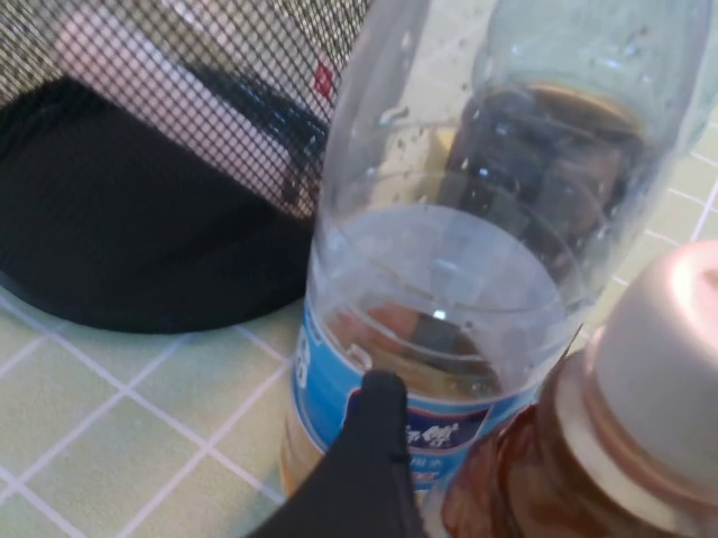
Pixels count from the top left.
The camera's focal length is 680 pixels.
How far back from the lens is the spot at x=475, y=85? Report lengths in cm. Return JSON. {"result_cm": 10.5}
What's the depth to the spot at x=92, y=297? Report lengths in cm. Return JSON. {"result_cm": 26.7}
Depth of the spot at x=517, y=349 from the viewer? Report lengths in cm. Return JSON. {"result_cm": 13.9}
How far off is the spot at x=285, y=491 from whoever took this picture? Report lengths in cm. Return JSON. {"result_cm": 6.9}
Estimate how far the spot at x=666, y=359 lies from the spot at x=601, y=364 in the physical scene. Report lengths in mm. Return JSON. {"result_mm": 11}
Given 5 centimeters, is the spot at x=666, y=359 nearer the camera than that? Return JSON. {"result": false}
